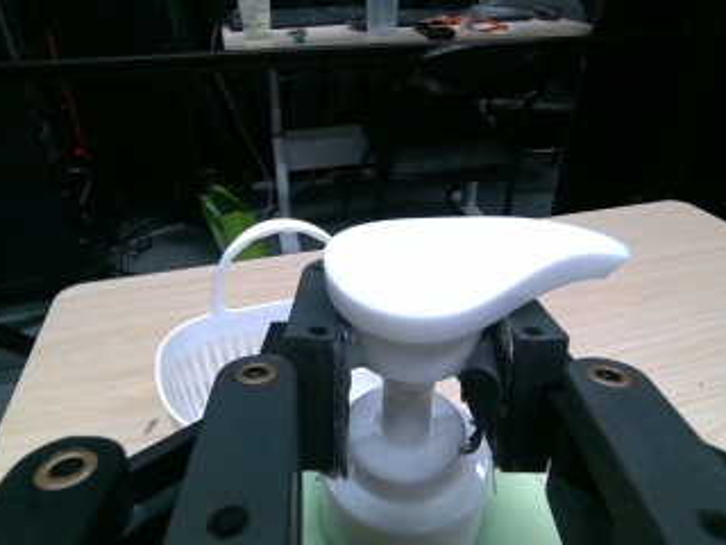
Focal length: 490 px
The range from the camera to the point at (327, 185) is two hundred twenty-one centimetres.
From the lens, the point at (527, 348) is about eight centimetres away.
Measured from the camera, the point at (51, 384) is forty centimetres away.
